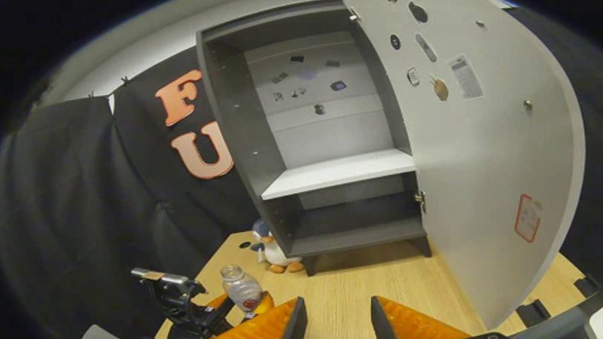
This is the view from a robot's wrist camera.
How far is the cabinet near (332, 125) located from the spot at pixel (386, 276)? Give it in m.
about 0.619 m
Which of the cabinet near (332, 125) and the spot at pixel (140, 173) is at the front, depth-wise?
the cabinet near (332, 125)
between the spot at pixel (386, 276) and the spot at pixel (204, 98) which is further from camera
the spot at pixel (204, 98)
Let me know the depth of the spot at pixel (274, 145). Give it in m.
about 0.866 m
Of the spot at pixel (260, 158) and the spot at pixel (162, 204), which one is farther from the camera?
the spot at pixel (162, 204)
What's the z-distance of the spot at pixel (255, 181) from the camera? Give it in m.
about 0.607 m
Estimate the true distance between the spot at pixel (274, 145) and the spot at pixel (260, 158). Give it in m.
about 0.193 m
